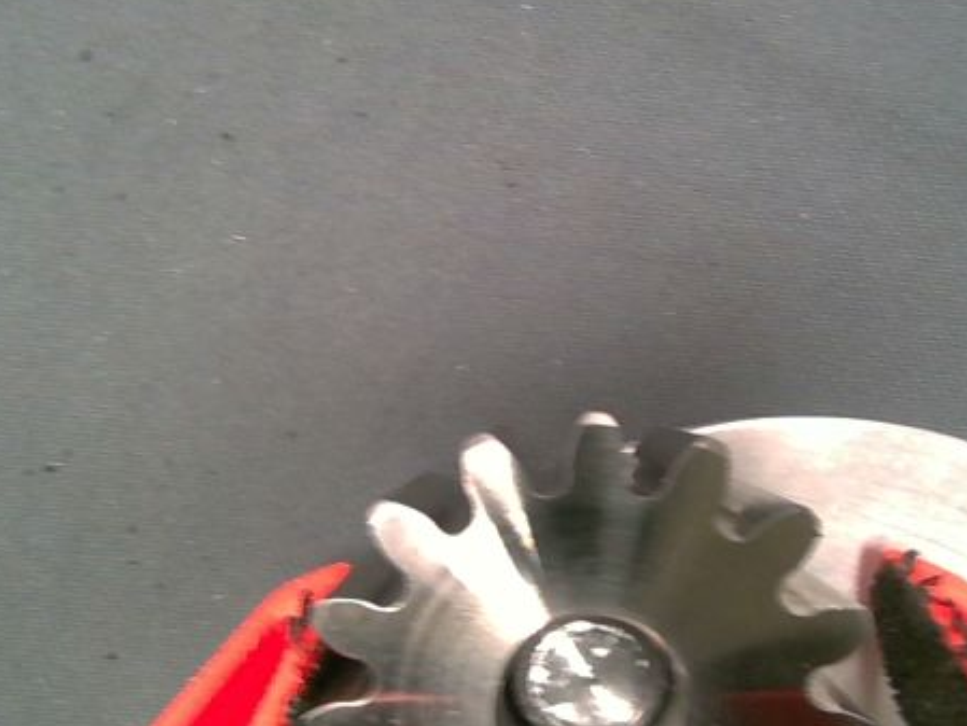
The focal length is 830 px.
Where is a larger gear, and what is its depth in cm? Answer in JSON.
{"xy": [589, 718], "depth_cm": 7.1}
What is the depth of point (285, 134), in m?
0.106
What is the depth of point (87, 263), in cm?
10.4
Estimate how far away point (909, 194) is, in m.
0.109
